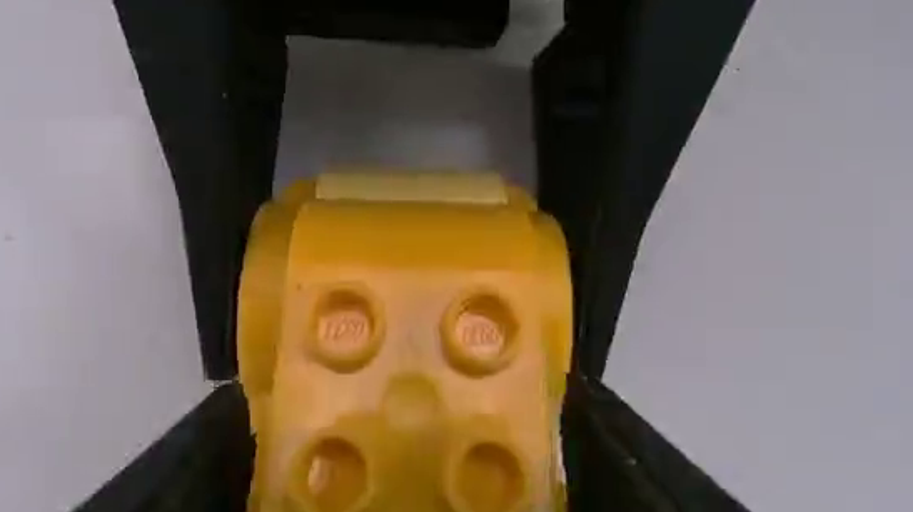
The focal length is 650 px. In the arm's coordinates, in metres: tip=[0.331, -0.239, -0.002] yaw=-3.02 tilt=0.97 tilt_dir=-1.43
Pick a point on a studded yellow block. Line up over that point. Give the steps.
Studded yellow block: at (413, 332)
Where the gripper would land: (409, 416)
Gap right in the picture: about 0.001 m
Gap up in the picture: about 0.008 m
Picture right, in the arm's axes = (cos(yaw), sin(yaw)) = (cos(-3.02), sin(-3.02)) = (-0.993, -0.121)
Picture up, in the arm's axes = (-sin(yaw), cos(yaw)) = (0.121, -0.993)
Move = gap right * picture right + gap up * picture up = 0.001 * (-0.993, -0.121) + 0.008 * (0.121, -0.993) = (0.000, -0.008) m
New position = tip + move = (0.331, -0.239) + (0.000, -0.008) = (0.331, -0.247) m
Distance to move = sqrt(0.000^2 + (-0.008)^2) = 0.008 m
Lined up before the move (within 0.02 m)? 0.008 < 0.02, so yes
